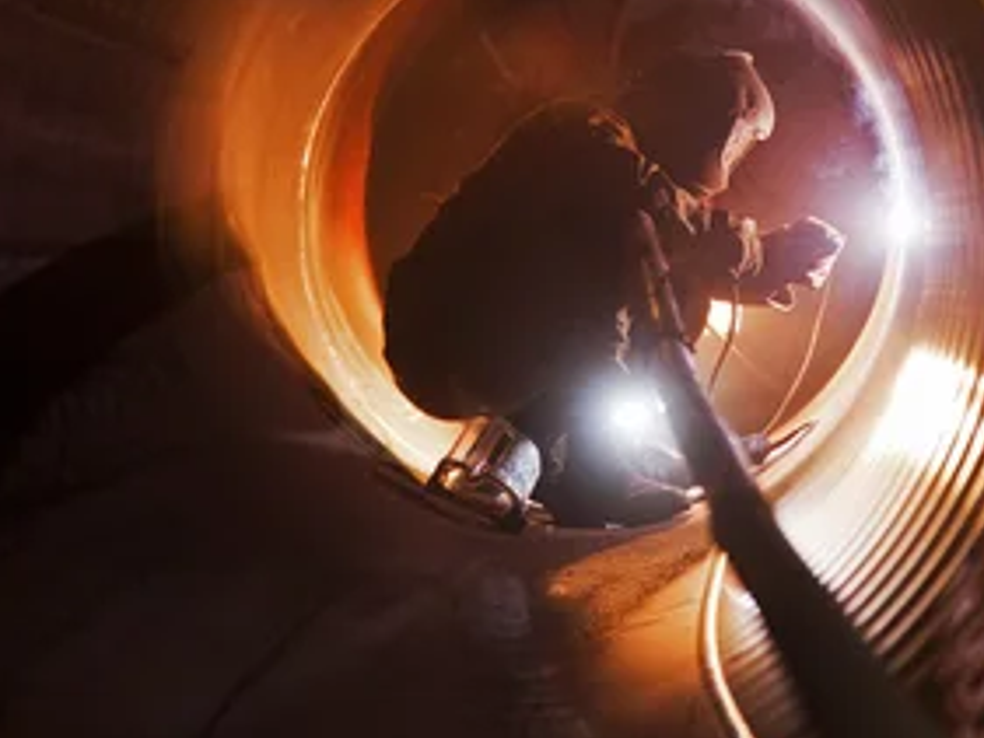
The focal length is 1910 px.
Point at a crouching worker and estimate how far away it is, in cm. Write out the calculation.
Location: (579, 278)
Opposite edges: (495, 438), (740, 54)
Apparent span = √((740 - 495)² + (438 - 54)²) = 456 px
Physical span ≈ 100.0 cm
Depth = focal length × physical span / apparent span = 1910 × 100.0 / 456 = 418.9 cm
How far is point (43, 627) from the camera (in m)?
3.160
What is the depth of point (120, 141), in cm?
351.6
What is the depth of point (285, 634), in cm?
348.5
